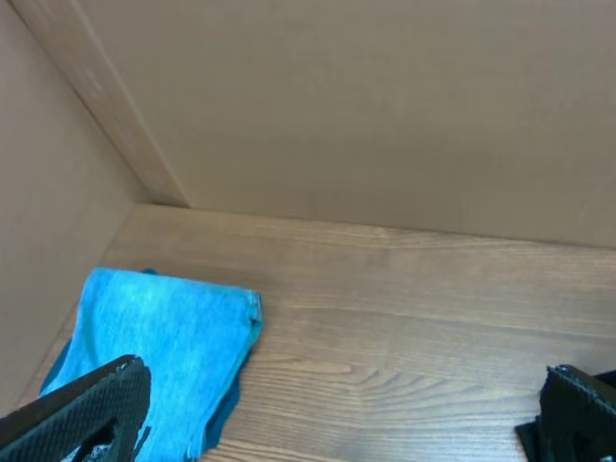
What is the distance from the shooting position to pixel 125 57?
22.16 inches

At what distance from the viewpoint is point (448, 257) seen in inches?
26.99

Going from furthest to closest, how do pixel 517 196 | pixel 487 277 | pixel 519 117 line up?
pixel 487 277 → pixel 517 196 → pixel 519 117

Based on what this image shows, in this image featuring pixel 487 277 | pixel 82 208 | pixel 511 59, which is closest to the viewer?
pixel 511 59

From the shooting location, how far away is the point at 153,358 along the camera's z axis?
1.863 feet

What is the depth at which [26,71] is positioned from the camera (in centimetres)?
59.5

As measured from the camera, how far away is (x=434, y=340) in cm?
60.6

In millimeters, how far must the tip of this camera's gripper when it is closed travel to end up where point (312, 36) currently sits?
457

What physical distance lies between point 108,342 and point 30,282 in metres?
0.173

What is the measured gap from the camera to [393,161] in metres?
0.605

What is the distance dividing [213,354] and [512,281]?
1.528 ft

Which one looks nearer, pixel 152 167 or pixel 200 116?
pixel 200 116

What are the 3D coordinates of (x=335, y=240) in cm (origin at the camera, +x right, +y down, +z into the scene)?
(5.0, 1.7, 73.9)

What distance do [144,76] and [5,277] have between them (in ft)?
1.107

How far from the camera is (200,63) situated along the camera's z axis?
0.542 metres

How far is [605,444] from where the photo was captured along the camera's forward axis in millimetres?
69

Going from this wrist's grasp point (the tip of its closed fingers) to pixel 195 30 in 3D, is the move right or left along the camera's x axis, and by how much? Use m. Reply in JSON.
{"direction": "left", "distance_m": 0.139}

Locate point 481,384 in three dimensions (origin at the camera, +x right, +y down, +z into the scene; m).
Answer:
(0.242, 0.214, 0.558)

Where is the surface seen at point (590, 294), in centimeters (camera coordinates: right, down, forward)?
(44.2, 10.0, 60.8)

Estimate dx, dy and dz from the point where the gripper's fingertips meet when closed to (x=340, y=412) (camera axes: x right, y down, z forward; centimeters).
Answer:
(3.7, 21.5, 47.3)

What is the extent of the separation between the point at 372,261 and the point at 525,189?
266 mm

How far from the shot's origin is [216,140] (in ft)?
2.147

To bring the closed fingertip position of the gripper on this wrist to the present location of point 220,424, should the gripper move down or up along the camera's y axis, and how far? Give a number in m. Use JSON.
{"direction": "down", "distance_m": 0.222}

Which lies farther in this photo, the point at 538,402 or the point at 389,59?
the point at 538,402

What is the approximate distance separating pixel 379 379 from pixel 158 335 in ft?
1.012

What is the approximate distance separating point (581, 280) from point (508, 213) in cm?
15.9
